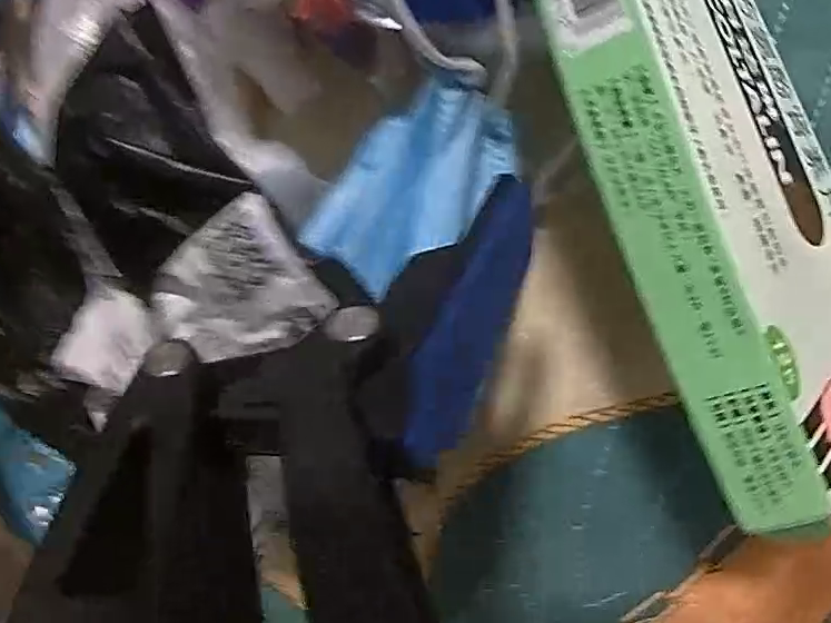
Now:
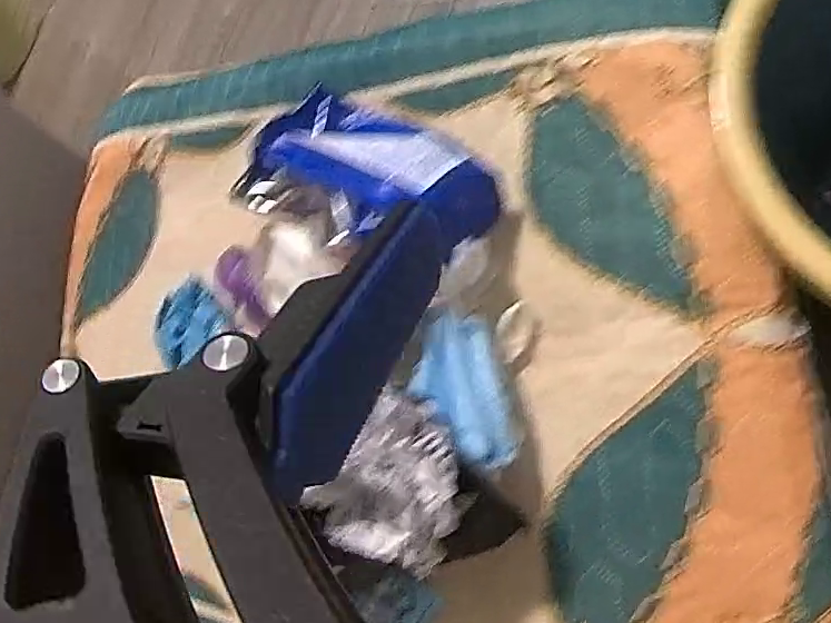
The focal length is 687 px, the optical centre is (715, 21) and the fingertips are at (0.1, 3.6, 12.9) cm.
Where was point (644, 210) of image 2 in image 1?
out of view
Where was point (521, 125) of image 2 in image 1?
out of view
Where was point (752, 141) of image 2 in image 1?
out of view
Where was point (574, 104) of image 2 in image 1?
out of view
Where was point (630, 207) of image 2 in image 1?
out of view
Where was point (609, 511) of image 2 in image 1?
[582, 519]
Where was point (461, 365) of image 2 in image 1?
[452, 190]
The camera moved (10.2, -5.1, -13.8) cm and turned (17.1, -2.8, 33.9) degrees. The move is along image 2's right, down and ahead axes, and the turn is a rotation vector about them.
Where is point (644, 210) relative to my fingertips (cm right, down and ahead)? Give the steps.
Match in image 1: out of view, so can't triangulate
Estimated depth ≈ 31.4 cm
Right of the camera ≈ -3.3 cm
Down from the camera ≈ 8.9 cm
From the fingertips = (right, down, depth) - fingertips = (-3.3, 8.9, 31.4) - (0.1, 3.6, 12.9) = (-3.4, 5.3, 18.5) cm
Between the fingers? no
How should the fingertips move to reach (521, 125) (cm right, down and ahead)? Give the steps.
Match in image 1: out of view, so can't triangulate
Estimated depth ≈ 34.9 cm
Right of the camera ≈ -10.2 cm
Down from the camera ≈ 5.5 cm
From the fingertips = (right, down, depth) - fingertips = (-10.2, 5.5, 34.9) - (0.1, 3.6, 12.9) = (-10.3, 1.9, 22.0) cm
Between the fingers? no
